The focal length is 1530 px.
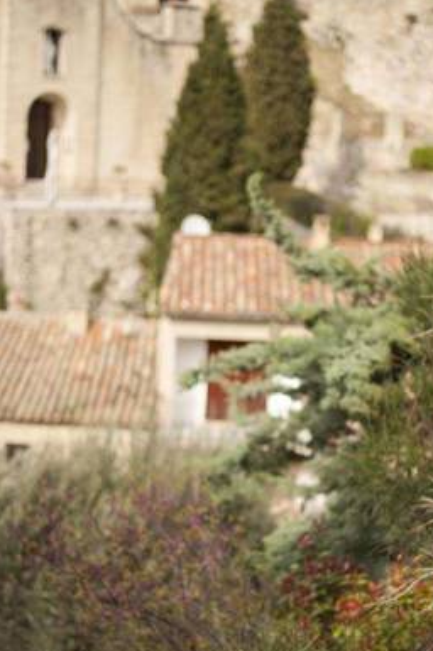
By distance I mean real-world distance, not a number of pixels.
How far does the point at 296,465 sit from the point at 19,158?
28.7m

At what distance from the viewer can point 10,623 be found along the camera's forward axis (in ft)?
58.1

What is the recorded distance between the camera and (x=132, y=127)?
1795 inches

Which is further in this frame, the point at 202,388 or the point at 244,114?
the point at 244,114

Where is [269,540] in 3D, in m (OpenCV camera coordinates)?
(0.49, 1.97, 13.94)

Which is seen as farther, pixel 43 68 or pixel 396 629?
pixel 43 68

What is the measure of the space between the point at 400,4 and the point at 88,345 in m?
29.7

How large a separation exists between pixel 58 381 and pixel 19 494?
5.36 m

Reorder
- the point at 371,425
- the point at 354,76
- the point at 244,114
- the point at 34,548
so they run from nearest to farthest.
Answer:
the point at 371,425 < the point at 34,548 < the point at 244,114 < the point at 354,76

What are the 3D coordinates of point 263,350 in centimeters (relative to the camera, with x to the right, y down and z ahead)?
(45, 24, 1466)

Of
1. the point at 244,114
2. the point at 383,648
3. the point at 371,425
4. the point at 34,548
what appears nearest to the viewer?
the point at 383,648

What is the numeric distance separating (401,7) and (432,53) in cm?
206

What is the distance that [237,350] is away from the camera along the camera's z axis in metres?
14.9

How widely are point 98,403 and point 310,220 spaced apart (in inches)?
738

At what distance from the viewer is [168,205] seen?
38884 mm

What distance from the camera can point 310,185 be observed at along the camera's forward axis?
4629 cm

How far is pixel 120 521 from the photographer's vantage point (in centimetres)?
1663

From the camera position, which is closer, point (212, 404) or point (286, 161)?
point (212, 404)

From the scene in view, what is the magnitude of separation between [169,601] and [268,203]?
4.02m

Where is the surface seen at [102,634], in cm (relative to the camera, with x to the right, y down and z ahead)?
(-112, 302, 1485)

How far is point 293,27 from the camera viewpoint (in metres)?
45.6

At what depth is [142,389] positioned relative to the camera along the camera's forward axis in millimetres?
23933

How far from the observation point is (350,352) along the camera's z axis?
13.4 metres
